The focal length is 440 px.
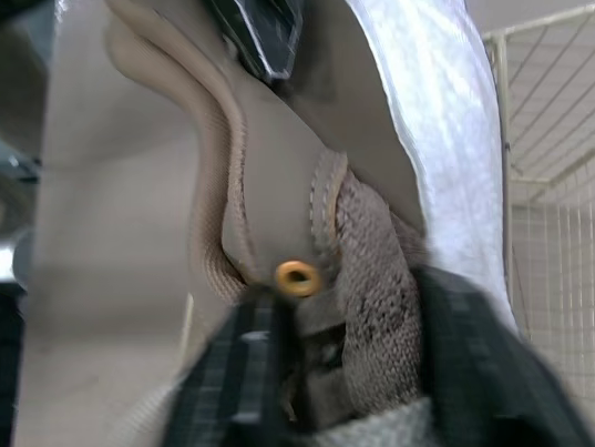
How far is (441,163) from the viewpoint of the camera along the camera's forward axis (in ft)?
0.329

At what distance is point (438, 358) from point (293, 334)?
0.028 m

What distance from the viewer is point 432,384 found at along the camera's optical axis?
0.068 metres

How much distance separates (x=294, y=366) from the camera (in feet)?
0.264

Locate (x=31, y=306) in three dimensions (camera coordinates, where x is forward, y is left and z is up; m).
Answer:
(0.346, 0.210, -0.066)

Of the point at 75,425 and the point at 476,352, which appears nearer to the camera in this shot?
the point at 476,352

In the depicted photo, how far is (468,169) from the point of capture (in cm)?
10.2

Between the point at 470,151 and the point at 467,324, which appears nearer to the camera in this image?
the point at 467,324

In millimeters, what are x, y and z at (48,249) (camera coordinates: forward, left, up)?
(357, 203, -21)

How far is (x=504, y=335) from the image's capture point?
0.066 metres

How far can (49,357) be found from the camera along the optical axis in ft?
1.087

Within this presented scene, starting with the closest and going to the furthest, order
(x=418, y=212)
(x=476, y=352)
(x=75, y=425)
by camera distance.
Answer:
(x=476, y=352) → (x=418, y=212) → (x=75, y=425)

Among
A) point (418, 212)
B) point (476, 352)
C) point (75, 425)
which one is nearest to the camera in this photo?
point (476, 352)

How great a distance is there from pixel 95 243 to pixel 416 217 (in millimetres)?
320

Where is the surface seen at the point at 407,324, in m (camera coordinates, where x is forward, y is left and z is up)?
(0.074, -0.019, -0.017)

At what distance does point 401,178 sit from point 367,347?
42 millimetres

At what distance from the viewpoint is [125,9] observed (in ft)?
0.379

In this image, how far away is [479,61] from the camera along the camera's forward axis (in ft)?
0.385

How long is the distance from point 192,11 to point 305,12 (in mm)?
29

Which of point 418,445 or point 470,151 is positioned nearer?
point 418,445

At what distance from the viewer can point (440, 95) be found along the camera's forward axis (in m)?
0.107
